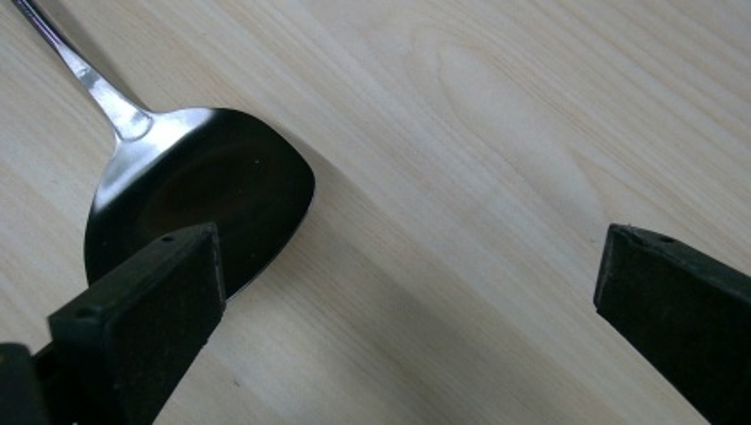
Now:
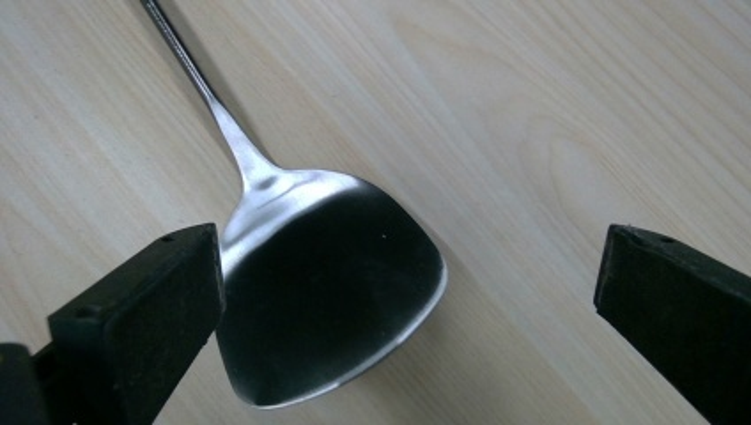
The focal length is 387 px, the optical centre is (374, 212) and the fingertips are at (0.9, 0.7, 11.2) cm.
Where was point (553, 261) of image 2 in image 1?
[453, 170]
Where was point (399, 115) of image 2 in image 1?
[274, 43]
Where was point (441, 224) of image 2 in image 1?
[329, 147]
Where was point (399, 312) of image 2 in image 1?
[275, 232]
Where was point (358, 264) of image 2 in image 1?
[232, 194]
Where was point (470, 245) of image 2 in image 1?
[361, 164]
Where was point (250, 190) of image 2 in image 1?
[123, 138]
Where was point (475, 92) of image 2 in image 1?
[353, 10]
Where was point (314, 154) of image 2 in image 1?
[188, 94]
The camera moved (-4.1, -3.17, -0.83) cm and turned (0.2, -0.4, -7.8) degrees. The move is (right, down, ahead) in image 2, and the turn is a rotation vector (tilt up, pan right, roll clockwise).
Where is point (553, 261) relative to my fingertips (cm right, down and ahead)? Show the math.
Match in image 1: (453, 170)
Lens distortion: small
Corrected for the turn = (453, 170) rotated by (-0.2, 0.4, 7.8) degrees = (461, 183)
Disparity in x = 461 - 553 = -92 px
Pixels from centre = 461 - 374 = 87 px
Depth = (focal length · move right - pixels from centre · move ahead) / disparity = (387 · (-4.1) - 87 · (-0.83)) / (-92) = (-1586.7 - (-72.21)) / (-92) = -1514.49 / (-92) = 16.5 cm
Right of the camera = (x - centre x) · depth / focal length = (553 - 374) · 16.5 / 387 = 7.6 cm
Down from the camera = (y - centre y) · depth / focal length = (261 - 212) · 16.5 / 387 = 2.1 cm
From the fingertips = (right, down, depth) - fingertips = (7.6, 2.1, 16.5) - (0.9, 0.7, 11.2) = (6.7, 1.4, 5.3) cm
Between the fingers? no
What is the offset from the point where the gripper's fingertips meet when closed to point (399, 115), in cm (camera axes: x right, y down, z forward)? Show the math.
Match in image 1: (274, 43)
Lens distortion: small
Corrected for the turn = (274, 43) rotated by (-0.2, 0.4, 7.8) degrees = (301, 33)
Disparity in x = 301 - 399 = -98 px
Pixels from centre = 301 - 374 = -73 px
Depth = (focal length · move right - pixels from centre · move ahead) / disparity = (387 · (-4.1) - (-73) · (-0.83)) / (-98) = (-1586.7 - 60.59) / (-98) = -1647.29 / (-98) = 16.8 cm
Right of the camera = (x - centre x) · depth / focal length = (399 - 374) · 16.8 / 387 = 1.1 cm
Down from the camera = (y - centre y) · depth / focal length = (115 - 212) · 16.8 / 387 = -4.2 cm
From the fingertips = (right, down, depth) - fingertips = (1.1, -4.2, 16.8) - (0.9, 0.7, 11.2) = (0.2, -4.9, 5.6) cm
Between the fingers? no
